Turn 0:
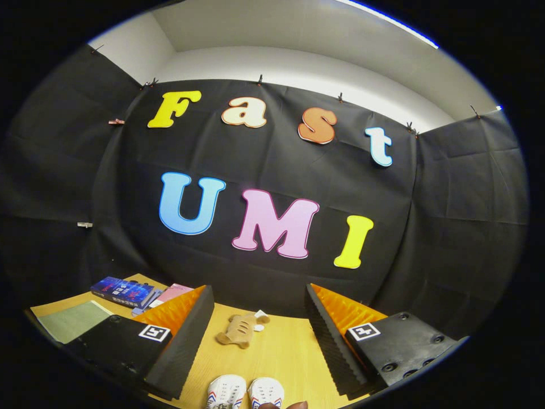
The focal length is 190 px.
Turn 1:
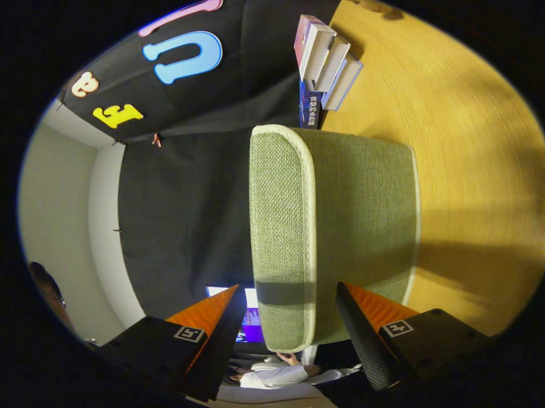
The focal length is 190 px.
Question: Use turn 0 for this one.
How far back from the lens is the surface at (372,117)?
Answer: I'd estimate 923 mm.

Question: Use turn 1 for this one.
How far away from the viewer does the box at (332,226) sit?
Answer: I'd estimate 153 mm.

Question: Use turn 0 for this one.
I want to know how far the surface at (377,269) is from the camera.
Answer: Close to 851 mm.

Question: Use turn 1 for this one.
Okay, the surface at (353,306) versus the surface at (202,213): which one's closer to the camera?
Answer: The surface at (353,306) is nearer the lens.

